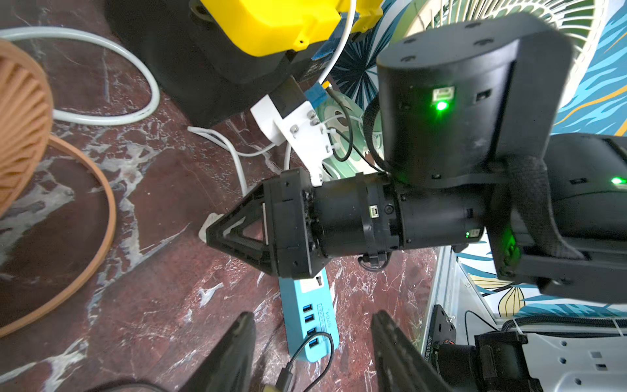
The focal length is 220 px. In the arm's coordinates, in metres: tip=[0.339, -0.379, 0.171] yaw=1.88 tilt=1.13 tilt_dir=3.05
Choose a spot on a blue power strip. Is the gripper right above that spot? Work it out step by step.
Blue power strip: at (305, 294)
Spot straight below the gripper: (205, 324)
Error right in the picture ≈ 0.090 m
Error up in the picture ≈ 0.027 m
Picture right, in the arm's axes = (cos(yaw), sin(yaw)) = (cos(1.88), sin(1.88)) = (-0.304, 0.953)
Picture up, in the arm's axes = (-sin(yaw), cos(yaw)) = (-0.953, -0.304)
Move = error right × picture right + error up × picture up = 0.090 × (-0.304, 0.953) + 0.027 × (-0.953, -0.304) = (-0.053, 0.078) m
Target = tip + move = (0.339, -0.379) + (-0.053, 0.078) = (0.286, -0.301) m
Distance to move = √((-0.053)² + 0.078²) = 0.094 m
Lined up (within 0.02 m)? 0.094 ≥ 0.02, so no
